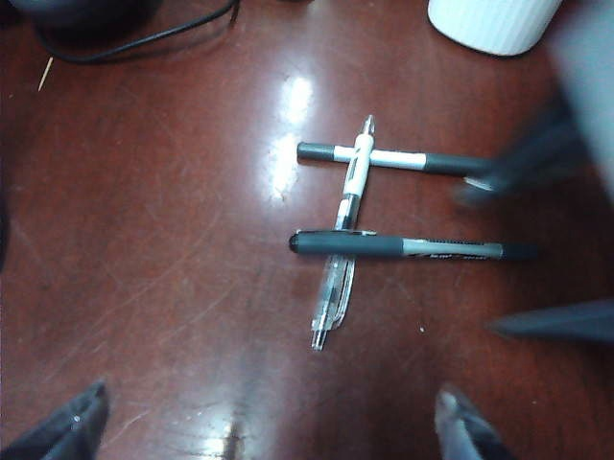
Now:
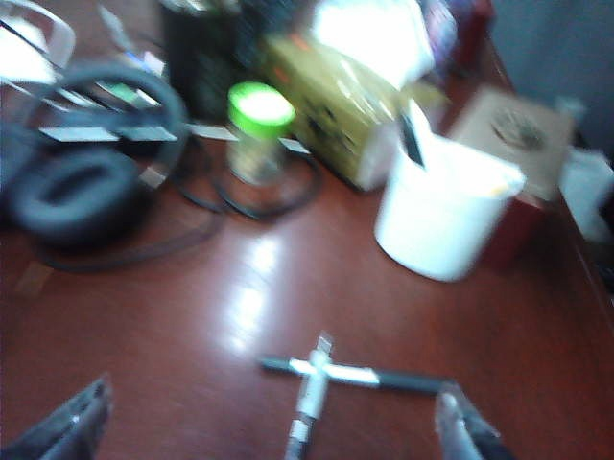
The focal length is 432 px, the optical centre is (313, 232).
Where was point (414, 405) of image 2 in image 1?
[468, 187]
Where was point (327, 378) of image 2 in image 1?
[373, 162]
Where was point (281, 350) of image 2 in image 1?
[321, 137]
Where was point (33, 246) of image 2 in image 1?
[37, 40]
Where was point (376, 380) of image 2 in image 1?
[427, 163]
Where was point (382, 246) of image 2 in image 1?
[432, 22]
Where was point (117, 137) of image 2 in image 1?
out of view
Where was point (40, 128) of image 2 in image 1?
out of view
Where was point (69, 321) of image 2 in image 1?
[91, 115]
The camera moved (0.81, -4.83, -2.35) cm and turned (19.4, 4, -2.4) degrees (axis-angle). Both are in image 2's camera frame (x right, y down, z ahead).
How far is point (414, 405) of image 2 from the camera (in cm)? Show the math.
In image 1: (468, 187)
Lens distortion: small
With the camera's turn undone = (468, 187) rotated by (-19.4, -4, 2.4) degrees = (437, 341)
Parallax in y = 341 − 405 = -64 px
Pixels from centre = 341 − 232 = 109 px
Depth = (focal length × move down − pixels from centre × move ahead) ÷ parallax = (432 × (-4.83) − 109 × (-2.35)) ÷ (-64) = (-2086.56 − (-256.15)) ÷ (-64) = -1830.41 ÷ (-64) = 28.6 cm
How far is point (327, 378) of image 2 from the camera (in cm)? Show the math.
In image 1: (373, 162)
Lens distortion: small
With the camera's turn undone = (373, 162) rotated by (-19.4, -4, 2.4) degrees = (342, 312)
Parallax in y = 312 − 378 = -66 px
Pixels from centre = 312 − 232 = 80 px
Depth = (focal length × move down − pixels from centre × move ahead) ÷ parallax = (432 × (-4.83) − 80 × (-2.35)) ÷ (-66) = (-2086.56 − (-188)) ÷ (-66) = -1898.56 ÷ (-66) = 28.8 cm
